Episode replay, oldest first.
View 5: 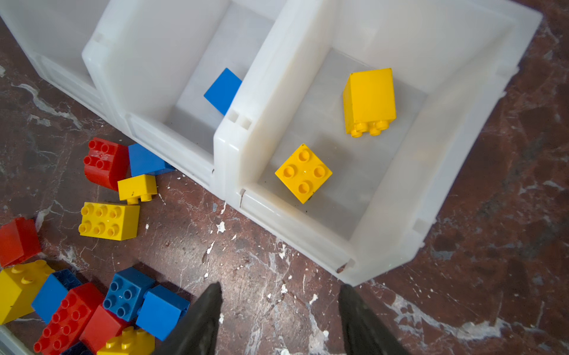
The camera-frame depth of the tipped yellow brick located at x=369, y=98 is 16 cm.
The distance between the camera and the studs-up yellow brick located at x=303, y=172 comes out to 15 cm.
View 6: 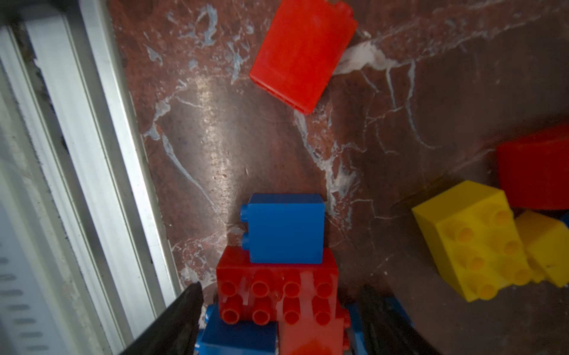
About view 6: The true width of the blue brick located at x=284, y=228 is 4 cm.
